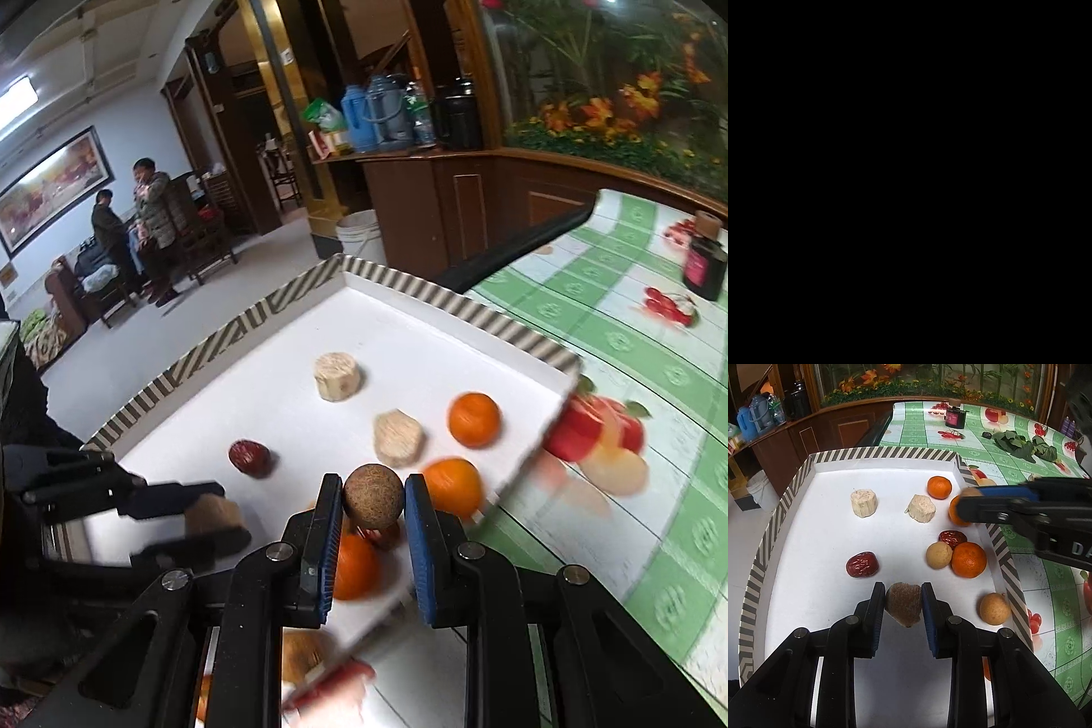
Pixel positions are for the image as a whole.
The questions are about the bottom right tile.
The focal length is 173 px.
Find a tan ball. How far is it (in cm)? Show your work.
Position in the image: (939, 555)
Opposite edges: (939, 541), (939, 569)
Size in the image = 569 − 541 = 28 px
Actual size ≈ 2.4 cm
Depth = focal length × actual size / size in the image = 173 × 2.4 / 28 = 14.8 cm
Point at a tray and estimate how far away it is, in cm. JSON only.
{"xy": [797, 577], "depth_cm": 14.4}
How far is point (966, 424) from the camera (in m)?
0.42
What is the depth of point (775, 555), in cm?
14.1
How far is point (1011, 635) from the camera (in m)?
0.06
